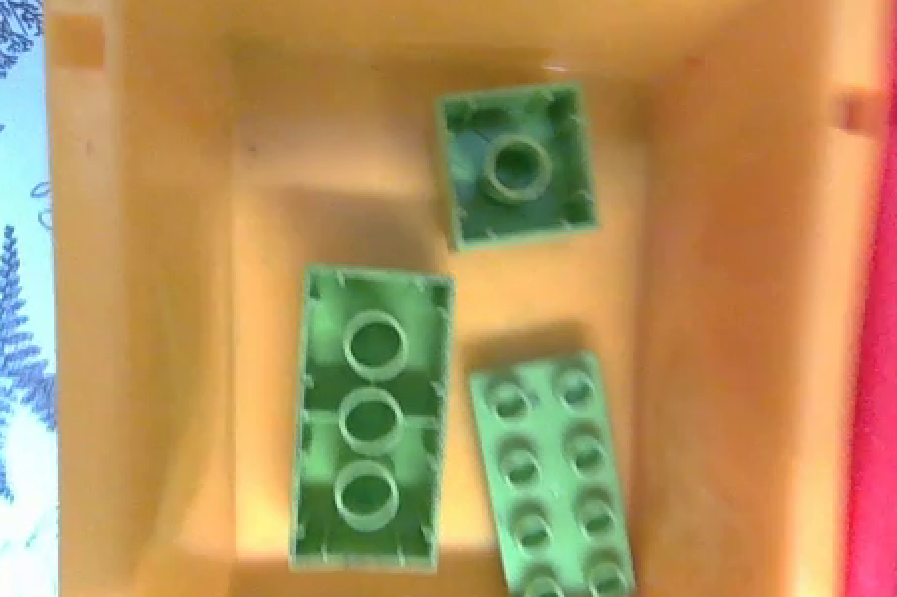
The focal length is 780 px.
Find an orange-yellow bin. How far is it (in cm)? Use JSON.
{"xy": [249, 74], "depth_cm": 16.9}
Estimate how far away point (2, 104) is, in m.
0.165
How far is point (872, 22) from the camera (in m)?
0.117
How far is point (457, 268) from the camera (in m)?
0.186
